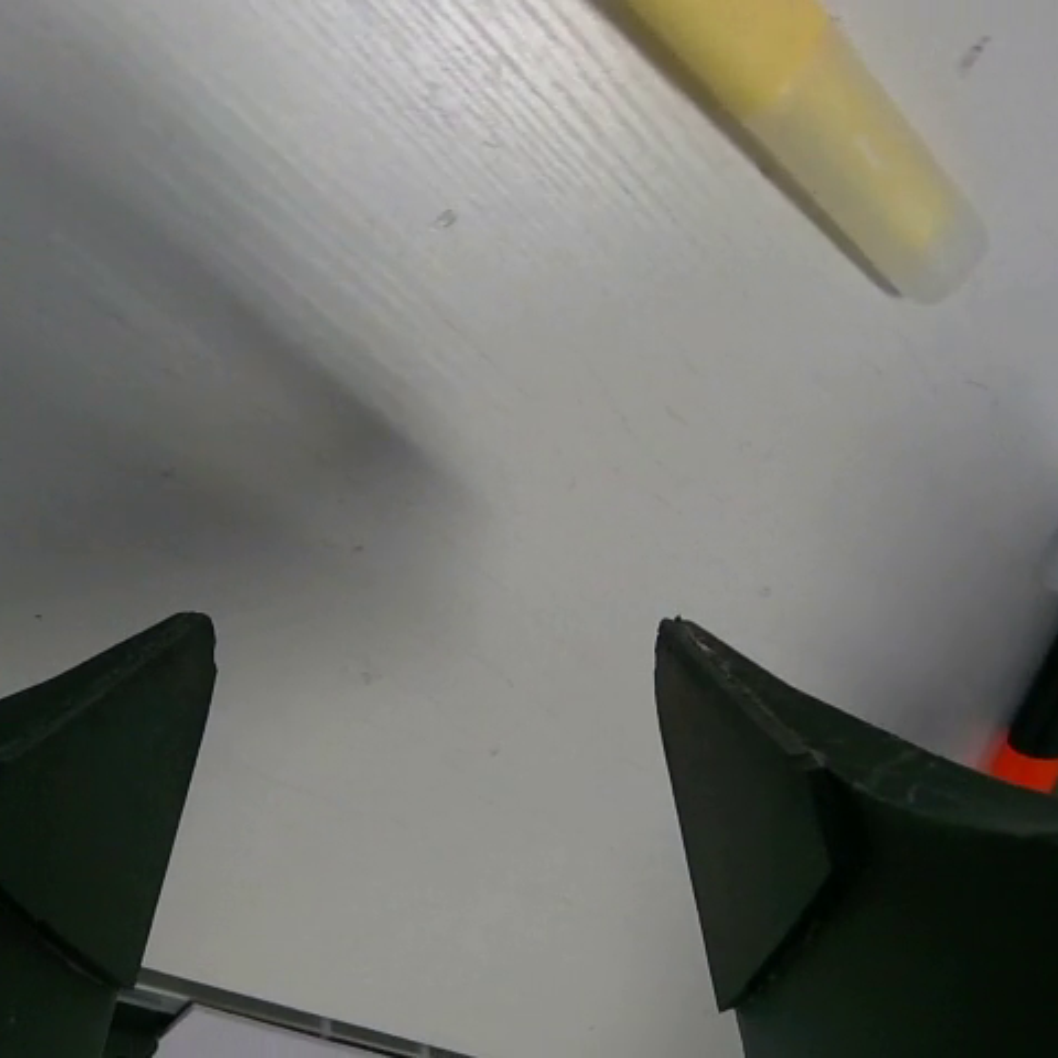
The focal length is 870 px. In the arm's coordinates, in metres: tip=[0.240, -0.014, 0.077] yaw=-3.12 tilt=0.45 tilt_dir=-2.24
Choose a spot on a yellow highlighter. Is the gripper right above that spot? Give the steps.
Yellow highlighter: at (774, 60)
Spot straight below the gripper: (355, 463)
Offset right in the image ≈ 0.083 m
Offset up in the image ≈ 0.085 m
Image right, in the arm's axes = (cos(yaw), sin(yaw)) = (cos(-3.12), sin(-3.12)) = (-1.000, -0.022)
Image up, in the arm's axes = (-sin(yaw), cos(yaw)) = (0.022, -1.000)
Move = offset right × image right + offset up × image up = 0.083 × (-1.000, -0.022) + 0.085 × (0.022, -1.000) = (-0.081, -0.087) m
Goal = tip + move = (0.240, -0.014) + (-0.081, -0.087) = (0.159, -0.101) m
Length of the move = √((-0.081)² + (-0.087)²) = 0.119 m
Lined up (within 0.02 m)? 0.119 ≥ 0.02, so no
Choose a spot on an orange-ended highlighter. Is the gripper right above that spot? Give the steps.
Orange-ended highlighter: at (1030, 759)
Spot straight below the gripper: (355, 463)
Offset right in the image ≈ 0.254 m
Offset up in the image ≈ -0.156 m
Image right, in the arm's axes = (cos(yaw), sin(yaw)) = (cos(-3.12), sin(-3.12)) = (-1.000, -0.022)
Image up, in the arm's axes = (-sin(yaw), cos(yaw)) = (0.022, -1.000)
Move = offset right × image right + offset up × image up = 0.254 × (-1.000, -0.022) + (-0.156) × (0.022, -1.000) = (-0.257, 0.150) m
Goal = tip + move = (0.240, -0.014) + (-0.257, 0.150) = (-0.017, 0.136) m
Length of the move = √((-0.257)² + 0.150²) = 0.298 m
Lined up (within 0.02 m)? 0.298 ≥ 0.02, so no
